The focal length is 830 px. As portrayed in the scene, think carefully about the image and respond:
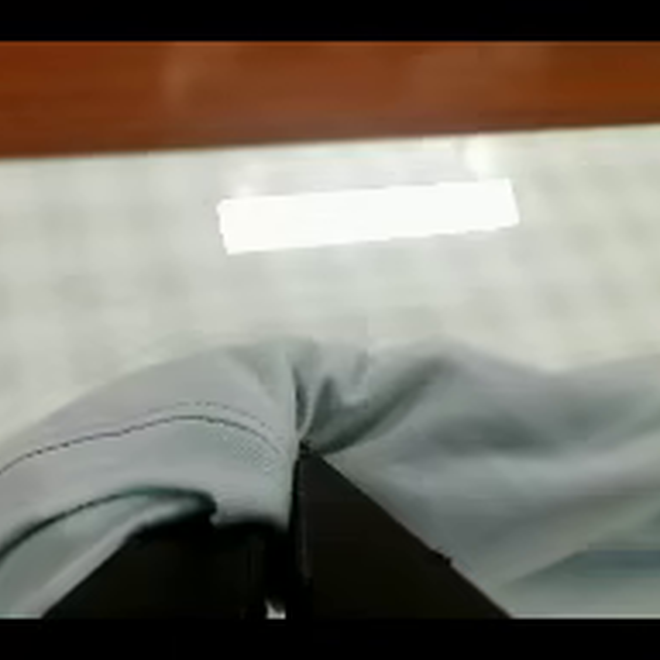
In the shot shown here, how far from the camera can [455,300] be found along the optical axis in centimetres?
80.6

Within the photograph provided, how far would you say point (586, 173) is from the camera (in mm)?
957

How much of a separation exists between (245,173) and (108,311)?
0.693 feet

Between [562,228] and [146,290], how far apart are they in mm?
453

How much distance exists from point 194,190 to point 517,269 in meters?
0.333

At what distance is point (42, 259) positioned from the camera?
702 mm

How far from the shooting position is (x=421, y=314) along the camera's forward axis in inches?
30.95

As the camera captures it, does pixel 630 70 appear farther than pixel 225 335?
Yes

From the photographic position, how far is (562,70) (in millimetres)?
1034

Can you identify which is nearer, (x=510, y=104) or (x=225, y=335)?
(x=225, y=335)

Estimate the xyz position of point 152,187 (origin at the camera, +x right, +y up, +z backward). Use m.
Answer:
(-0.167, 0.135, -0.774)

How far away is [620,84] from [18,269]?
0.766 meters

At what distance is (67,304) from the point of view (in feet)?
2.255

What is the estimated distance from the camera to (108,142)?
78.2 cm

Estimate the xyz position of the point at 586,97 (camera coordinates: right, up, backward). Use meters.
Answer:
(0.309, 0.281, -1.019)

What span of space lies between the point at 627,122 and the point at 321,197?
1.417 ft

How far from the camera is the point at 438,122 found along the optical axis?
92.9cm

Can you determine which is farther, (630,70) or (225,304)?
(630,70)

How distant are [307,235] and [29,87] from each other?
30.4 centimetres

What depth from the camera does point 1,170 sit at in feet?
2.415

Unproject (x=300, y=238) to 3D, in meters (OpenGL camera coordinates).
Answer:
(-0.028, 0.087, -0.794)
